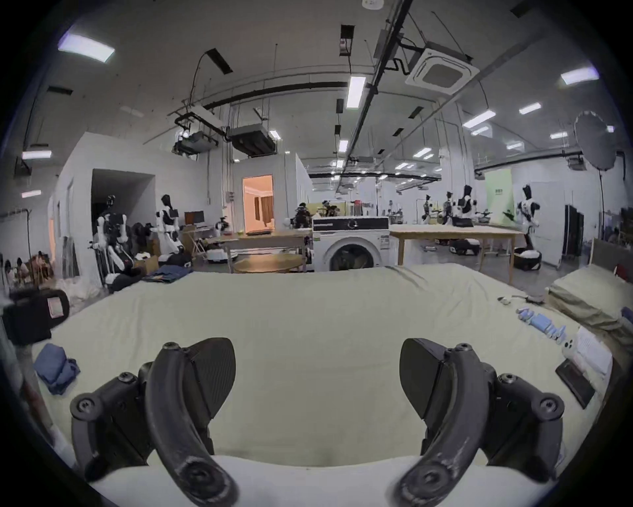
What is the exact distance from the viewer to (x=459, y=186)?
4.808 meters

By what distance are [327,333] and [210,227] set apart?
523.8 cm

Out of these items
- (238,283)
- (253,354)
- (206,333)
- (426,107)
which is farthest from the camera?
(426,107)

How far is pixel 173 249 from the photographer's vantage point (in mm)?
2988

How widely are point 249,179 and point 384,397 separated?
23.835ft

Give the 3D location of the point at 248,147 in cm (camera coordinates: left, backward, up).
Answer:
(208.5, -489.9, 324.2)

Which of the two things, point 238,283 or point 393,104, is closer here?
point 238,283

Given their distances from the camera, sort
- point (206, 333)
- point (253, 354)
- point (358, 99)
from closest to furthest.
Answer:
point (253, 354)
point (206, 333)
point (358, 99)

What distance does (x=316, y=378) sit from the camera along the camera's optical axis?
30.3cm

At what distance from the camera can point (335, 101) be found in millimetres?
5300

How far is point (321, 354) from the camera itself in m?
0.374

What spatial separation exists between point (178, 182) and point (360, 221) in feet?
18.007

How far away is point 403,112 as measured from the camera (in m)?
5.690

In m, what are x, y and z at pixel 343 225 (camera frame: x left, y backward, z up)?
(-0.194, -1.345, 0.201)

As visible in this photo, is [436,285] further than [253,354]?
Yes

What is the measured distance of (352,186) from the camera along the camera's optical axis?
7484 mm

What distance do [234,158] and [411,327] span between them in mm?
7369

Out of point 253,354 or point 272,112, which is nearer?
point 253,354

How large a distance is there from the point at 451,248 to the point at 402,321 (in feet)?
13.680

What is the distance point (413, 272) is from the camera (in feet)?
2.790

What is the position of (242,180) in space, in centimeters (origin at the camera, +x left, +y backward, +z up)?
(261.0, -595.3, 256.2)

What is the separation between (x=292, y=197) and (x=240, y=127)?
2811mm

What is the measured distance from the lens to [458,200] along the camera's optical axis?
10.922 feet
